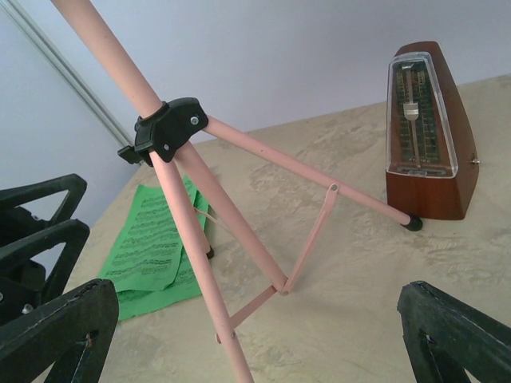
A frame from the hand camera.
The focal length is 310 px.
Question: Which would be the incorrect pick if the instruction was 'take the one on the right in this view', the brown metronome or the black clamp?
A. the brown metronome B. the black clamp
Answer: B.

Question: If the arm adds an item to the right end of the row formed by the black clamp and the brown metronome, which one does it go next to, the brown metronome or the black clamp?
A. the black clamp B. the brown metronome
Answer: B.

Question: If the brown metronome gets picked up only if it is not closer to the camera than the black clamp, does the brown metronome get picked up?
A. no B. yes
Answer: B.

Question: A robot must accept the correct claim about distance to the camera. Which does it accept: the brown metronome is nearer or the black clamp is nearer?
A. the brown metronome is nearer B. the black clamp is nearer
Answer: B.

